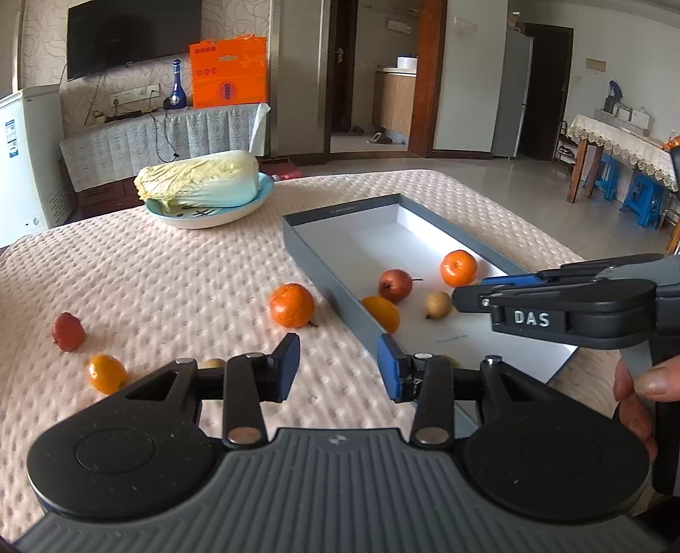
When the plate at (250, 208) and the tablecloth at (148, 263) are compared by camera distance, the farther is the plate.
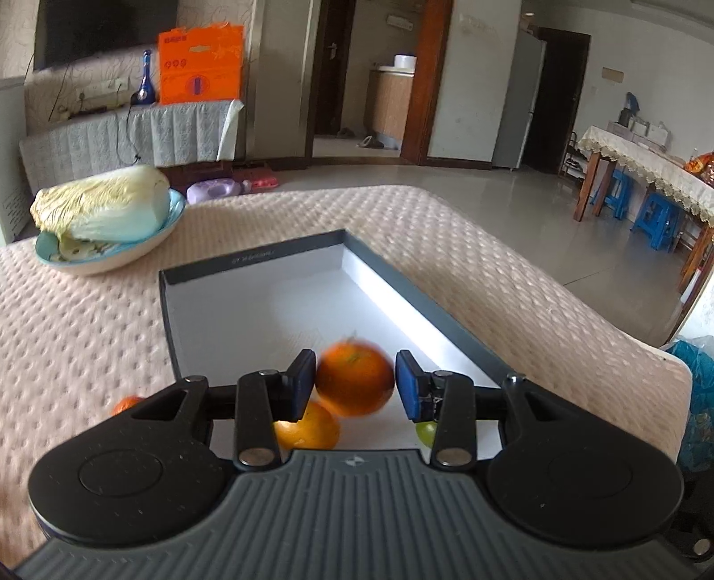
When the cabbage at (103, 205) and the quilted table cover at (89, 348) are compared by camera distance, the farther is the cabbage.
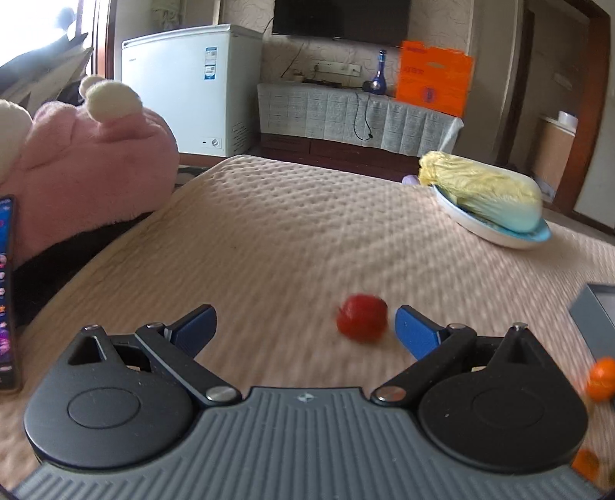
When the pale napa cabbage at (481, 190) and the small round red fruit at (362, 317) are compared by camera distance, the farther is the pale napa cabbage.
